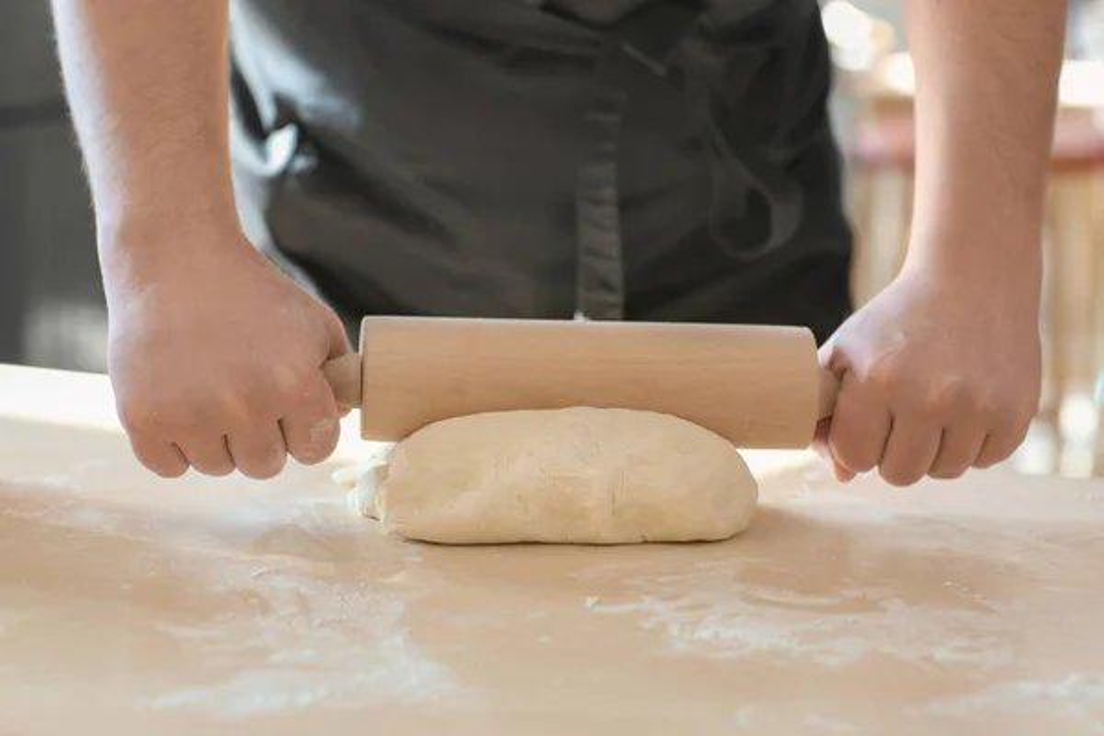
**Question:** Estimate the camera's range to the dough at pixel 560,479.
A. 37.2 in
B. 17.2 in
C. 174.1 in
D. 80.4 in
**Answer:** A

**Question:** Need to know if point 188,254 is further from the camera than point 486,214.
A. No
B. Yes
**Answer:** A

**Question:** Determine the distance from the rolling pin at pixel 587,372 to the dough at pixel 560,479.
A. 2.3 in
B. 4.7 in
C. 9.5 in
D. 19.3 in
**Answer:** A

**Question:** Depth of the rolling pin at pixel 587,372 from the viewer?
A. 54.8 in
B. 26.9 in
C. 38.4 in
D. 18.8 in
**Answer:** C

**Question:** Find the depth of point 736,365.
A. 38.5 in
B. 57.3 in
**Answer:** A

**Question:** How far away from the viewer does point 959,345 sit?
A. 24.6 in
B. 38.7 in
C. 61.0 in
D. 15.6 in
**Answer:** B

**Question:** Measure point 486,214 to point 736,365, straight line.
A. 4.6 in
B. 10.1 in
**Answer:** B

